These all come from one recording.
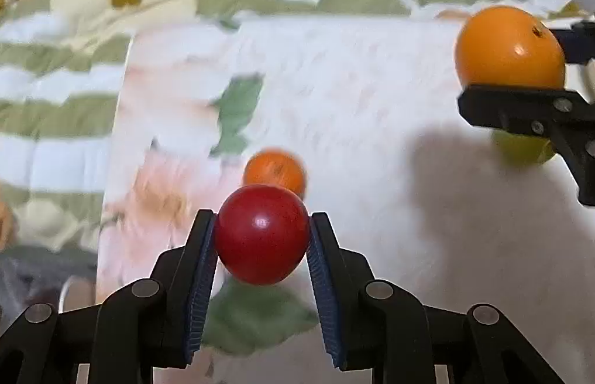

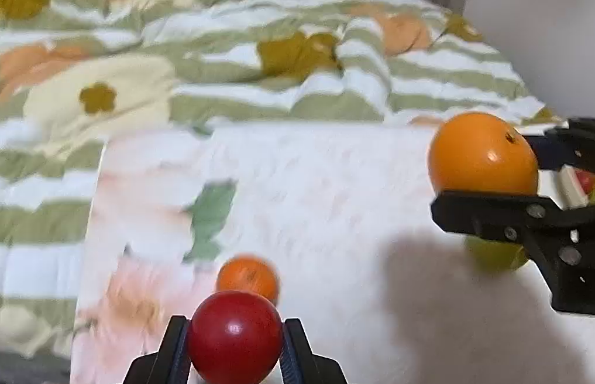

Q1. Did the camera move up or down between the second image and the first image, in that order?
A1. down

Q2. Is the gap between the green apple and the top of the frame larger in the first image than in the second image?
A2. no

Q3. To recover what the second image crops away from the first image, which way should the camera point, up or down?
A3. down

